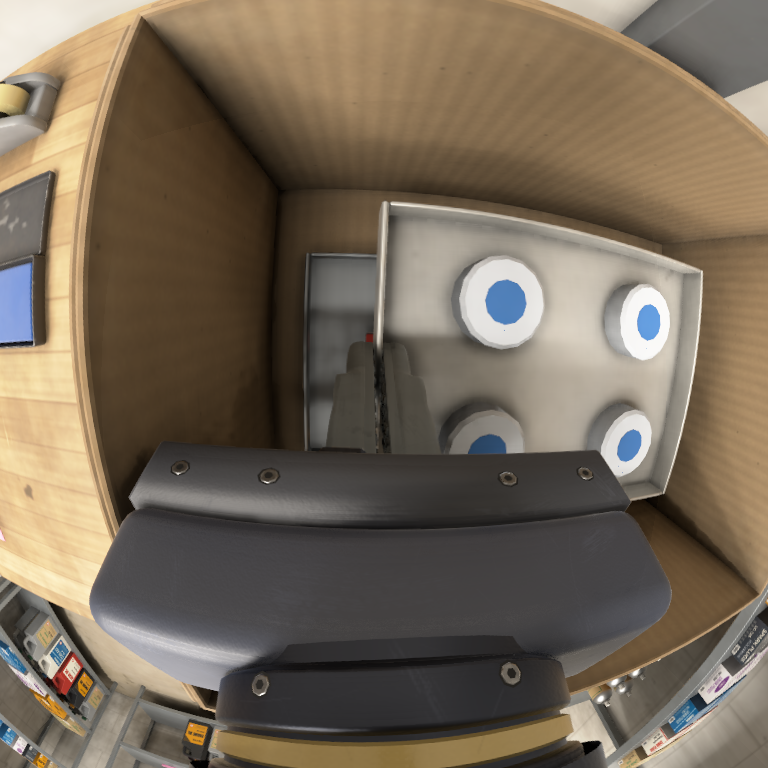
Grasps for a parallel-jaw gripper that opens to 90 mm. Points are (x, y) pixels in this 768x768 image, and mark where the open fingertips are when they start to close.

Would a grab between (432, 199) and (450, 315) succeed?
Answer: No

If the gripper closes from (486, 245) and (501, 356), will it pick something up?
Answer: Yes

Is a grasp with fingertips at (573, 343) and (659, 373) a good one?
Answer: No

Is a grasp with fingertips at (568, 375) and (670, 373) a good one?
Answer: No

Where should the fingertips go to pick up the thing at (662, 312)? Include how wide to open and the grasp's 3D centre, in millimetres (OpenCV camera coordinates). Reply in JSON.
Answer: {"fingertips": [[574, 331], [674, 299]], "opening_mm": 85, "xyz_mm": [139, -40, 167]}

